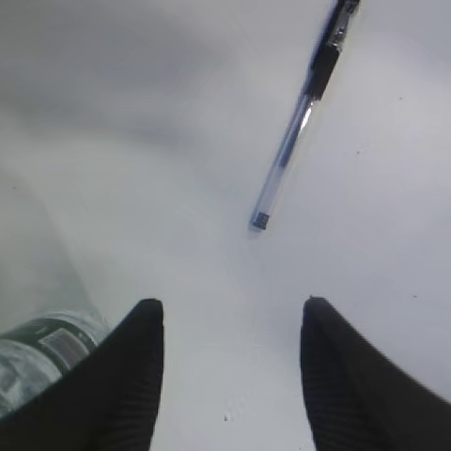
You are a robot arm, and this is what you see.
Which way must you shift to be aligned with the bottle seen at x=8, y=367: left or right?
The lateral correction needed for the bottle seen at x=8, y=367 is to the left.
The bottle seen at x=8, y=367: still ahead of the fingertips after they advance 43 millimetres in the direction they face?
No
